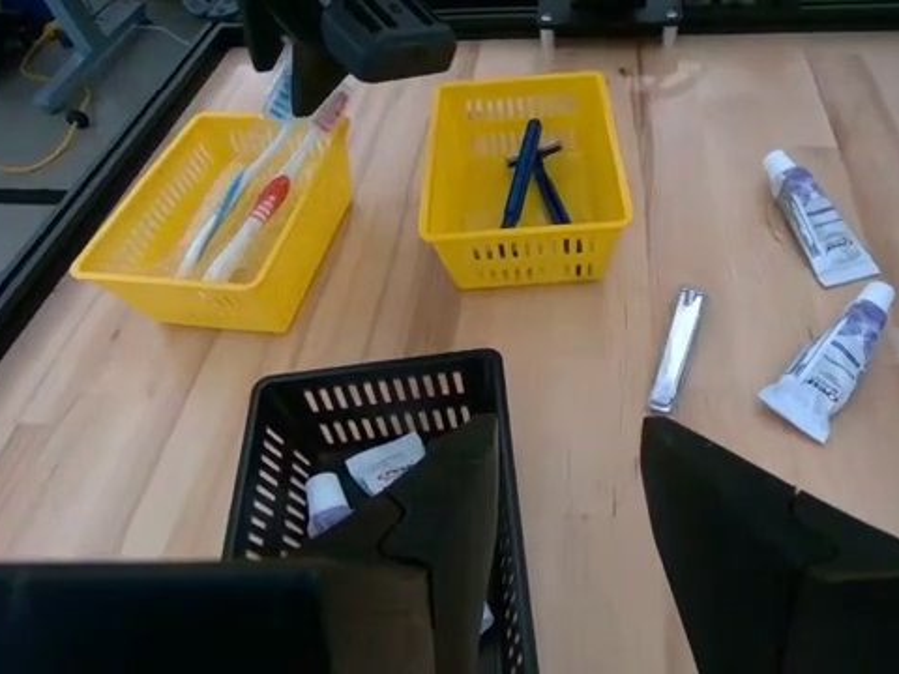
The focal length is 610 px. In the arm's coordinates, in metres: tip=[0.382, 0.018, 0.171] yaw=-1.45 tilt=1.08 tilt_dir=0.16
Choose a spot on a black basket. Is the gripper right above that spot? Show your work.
Black basket: pixel (383, 405)
Spot straight below the gripper: below the image
Gap right in the image ≈ -0.085 m
Gap up in the image ≈ 0.110 m
Image right, in the arm's axes = (cos(yaw), sin(yaw)) = (cos(-1.45), sin(-1.45)) = (0.121, -0.993)
Image up, in the arm's axes = (-sin(yaw), cos(yaw)) = (0.993, 0.121)
Move = gap right × image right + gap up × image up = -0.085 × (0.121, -0.993) + 0.110 × (0.993, 0.121) = (0.099, 0.098) m
New position = tip + move = (0.382, 0.018) + (0.099, 0.098) = (0.481, 0.116) m
Length of the move = √(0.099² + 0.098²) = 0.139 m
Lined up (within 0.02 m)? 0.139 ≥ 0.02, so no
